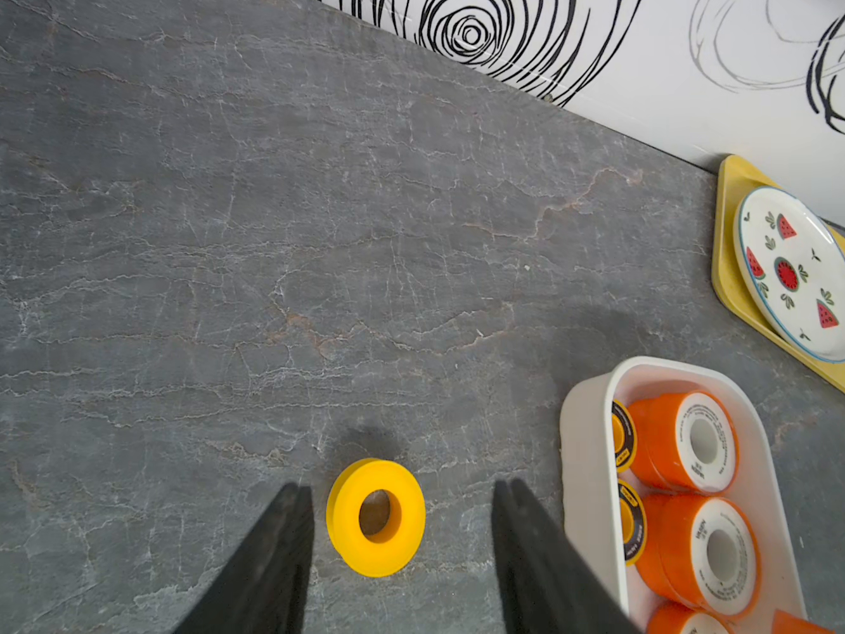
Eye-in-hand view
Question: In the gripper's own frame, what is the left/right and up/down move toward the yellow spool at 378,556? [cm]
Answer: It's 1.4cm to the left and 16.9cm down.

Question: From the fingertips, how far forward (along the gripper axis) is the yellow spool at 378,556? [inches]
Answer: About 3.4in.

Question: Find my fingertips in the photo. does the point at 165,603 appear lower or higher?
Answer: The point at 165,603 is lower in the photo.

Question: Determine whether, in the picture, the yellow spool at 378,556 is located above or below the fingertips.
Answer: In the picture, the yellow spool at 378,556 is below the fingertips.

